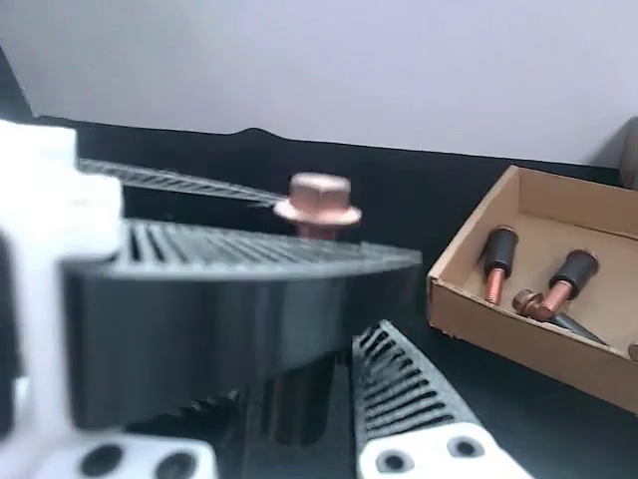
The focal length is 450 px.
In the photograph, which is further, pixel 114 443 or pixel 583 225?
pixel 583 225

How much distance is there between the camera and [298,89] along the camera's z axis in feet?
1.648

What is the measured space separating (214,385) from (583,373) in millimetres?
228

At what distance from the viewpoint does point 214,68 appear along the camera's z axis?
52.7 cm

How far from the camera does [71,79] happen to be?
625 millimetres

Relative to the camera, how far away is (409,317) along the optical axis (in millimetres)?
295

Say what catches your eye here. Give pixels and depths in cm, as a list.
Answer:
- sleeve (288, 404): 12.1 cm

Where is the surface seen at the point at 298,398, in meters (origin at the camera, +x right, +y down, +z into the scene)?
(-0.008, 0.043, 0.121)

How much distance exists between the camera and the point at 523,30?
386 millimetres

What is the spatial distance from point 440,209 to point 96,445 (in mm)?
353

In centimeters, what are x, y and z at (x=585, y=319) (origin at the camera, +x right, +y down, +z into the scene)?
(15.8, 4.9, 27.8)

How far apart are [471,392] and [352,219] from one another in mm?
184

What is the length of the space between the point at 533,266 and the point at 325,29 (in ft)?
0.994

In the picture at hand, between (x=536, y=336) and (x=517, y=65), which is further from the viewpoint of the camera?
(x=517, y=65)

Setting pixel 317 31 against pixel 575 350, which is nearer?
pixel 575 350

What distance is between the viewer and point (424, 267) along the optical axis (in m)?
0.334

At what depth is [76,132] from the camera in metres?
0.637

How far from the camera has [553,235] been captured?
1.130 feet
